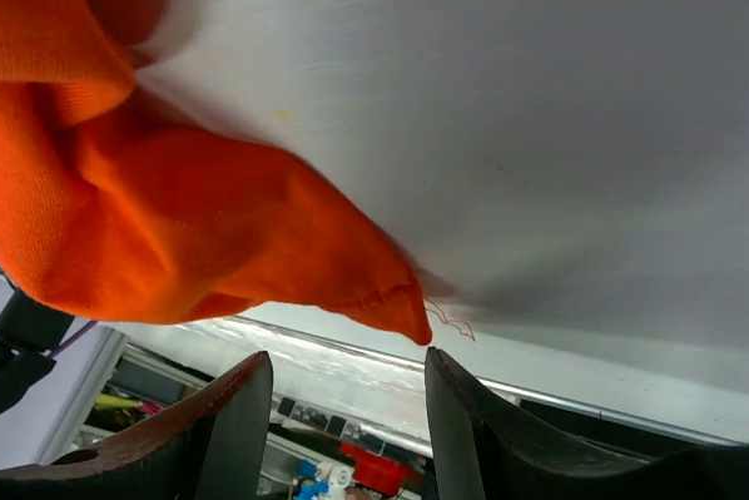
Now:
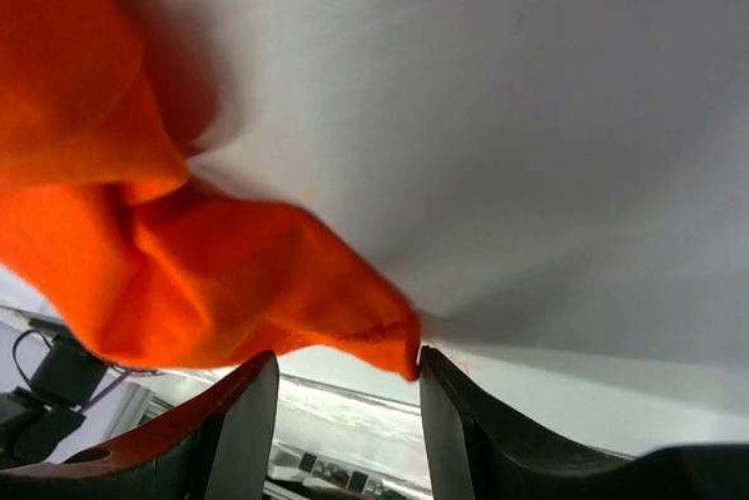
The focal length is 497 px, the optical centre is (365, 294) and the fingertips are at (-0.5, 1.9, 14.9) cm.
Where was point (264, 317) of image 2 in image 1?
[242, 270]
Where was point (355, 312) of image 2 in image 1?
[350, 272]
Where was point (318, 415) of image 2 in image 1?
[296, 363]
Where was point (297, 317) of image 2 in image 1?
[281, 273]
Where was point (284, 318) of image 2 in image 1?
[266, 273]
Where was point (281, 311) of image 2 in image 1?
[262, 265]
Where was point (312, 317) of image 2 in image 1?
[299, 274]
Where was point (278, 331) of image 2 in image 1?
[258, 286]
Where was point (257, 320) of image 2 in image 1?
[232, 273]
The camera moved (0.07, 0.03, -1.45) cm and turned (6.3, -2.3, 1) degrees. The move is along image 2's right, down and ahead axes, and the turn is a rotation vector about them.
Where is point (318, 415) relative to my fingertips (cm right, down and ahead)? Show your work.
In image 1: (296, 363)
Lens distortion: small
With the camera's turn undone = (296, 363) rotated by (-6.3, 2.3, -1) degrees = (317, 420)
Shift in y = 420 - 415 = 5 px, too small to triangulate
Depth by eye: about 36.6 cm
Right of the camera = (x - centre x) * depth / focal length = (318 - 365) * 36.6 / 497 = -3.5 cm
Down from the camera = (y - centre y) * depth / focal length = (415 - 294) * 36.6 / 497 = 8.9 cm
Offset = (right, down, depth) - fingertips = (-3.5, 8.9, 36.6) - (-0.5, 1.9, 14.9) = (-3.0, 7.0, 21.7) cm
Between the fingers? no
